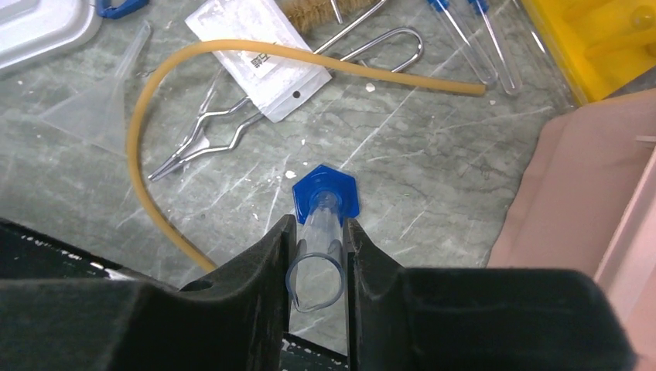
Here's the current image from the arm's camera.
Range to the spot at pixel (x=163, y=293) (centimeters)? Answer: That's 4.0 cm.
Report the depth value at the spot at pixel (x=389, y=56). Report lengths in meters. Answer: About 0.262 m from the camera.
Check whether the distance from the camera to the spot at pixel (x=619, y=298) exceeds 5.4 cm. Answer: Yep.
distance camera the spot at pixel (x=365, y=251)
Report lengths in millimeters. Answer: I'd estimate 101 mm.
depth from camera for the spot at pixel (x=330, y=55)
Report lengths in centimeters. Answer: 26.2 cm or so.
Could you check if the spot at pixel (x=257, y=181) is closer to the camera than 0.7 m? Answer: Yep.
